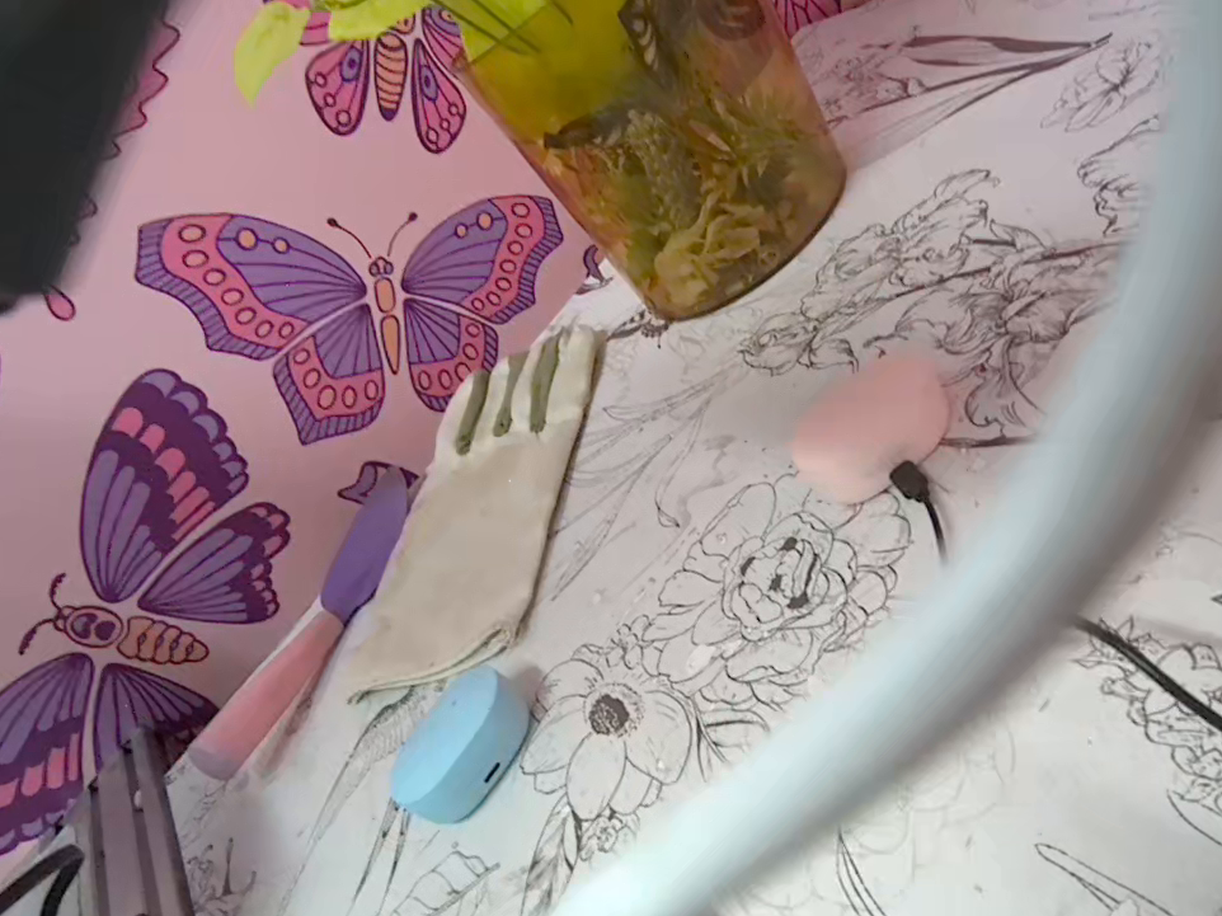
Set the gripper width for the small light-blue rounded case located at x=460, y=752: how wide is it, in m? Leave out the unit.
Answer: 0.039
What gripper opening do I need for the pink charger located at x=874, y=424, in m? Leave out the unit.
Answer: 0.057
